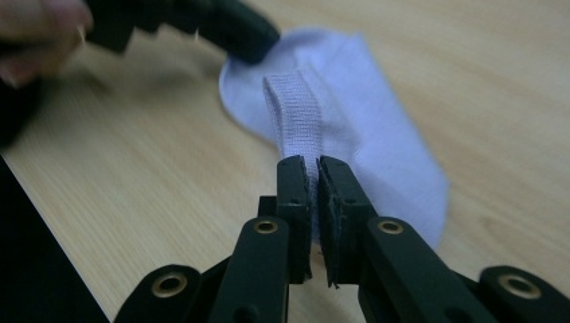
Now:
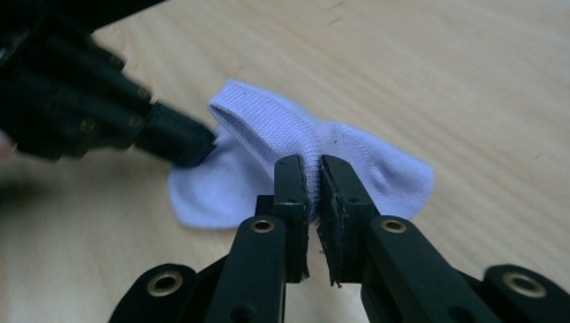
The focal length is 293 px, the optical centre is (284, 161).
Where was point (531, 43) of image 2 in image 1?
out of view
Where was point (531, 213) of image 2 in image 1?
out of view
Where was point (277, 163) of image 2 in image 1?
moved
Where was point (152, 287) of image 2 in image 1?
on the gripper
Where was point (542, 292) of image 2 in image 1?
on the gripper
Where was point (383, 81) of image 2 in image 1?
out of view
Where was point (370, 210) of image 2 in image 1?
on the gripper
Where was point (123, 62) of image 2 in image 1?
moved
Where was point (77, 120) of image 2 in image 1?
moved
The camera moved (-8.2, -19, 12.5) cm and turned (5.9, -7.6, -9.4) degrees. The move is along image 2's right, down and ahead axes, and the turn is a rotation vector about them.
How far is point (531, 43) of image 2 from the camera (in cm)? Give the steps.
In image 1: out of view, so can't triangulate
Depth ≈ 21.6 cm
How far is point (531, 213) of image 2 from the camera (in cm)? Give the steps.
In image 1: out of view, so can't triangulate
Depth ≈ 14.3 cm
